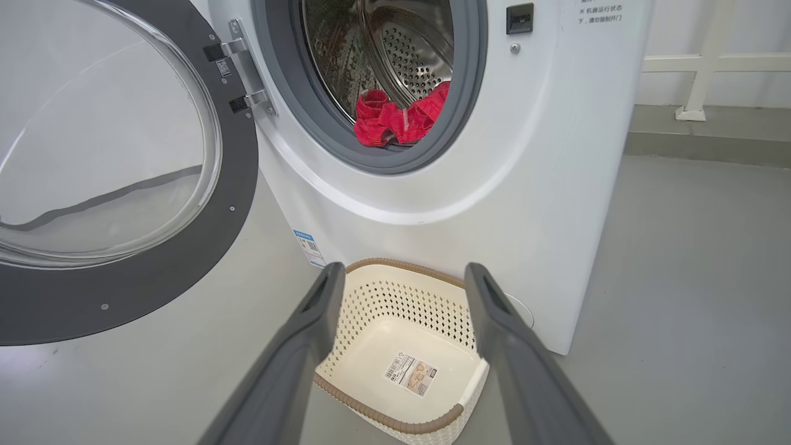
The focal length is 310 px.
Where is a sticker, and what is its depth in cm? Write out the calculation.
Pixel: (410, 372)
Endpoints: (391, 363), (431, 383)
Span in pixels = √((431 − 391)² + (383 − 363)²) = 45 px
Physical span ≈ 7.4 cm
Distance from the camera = focal length × physical span ÷ span in pixels = 310 × 7.4 ÷ 45 = 51.0 cm
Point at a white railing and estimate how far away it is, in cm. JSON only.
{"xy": [709, 62], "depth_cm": 76.6}
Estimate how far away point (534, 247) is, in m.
0.37
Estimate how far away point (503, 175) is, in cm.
33.6
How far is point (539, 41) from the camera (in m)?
0.26
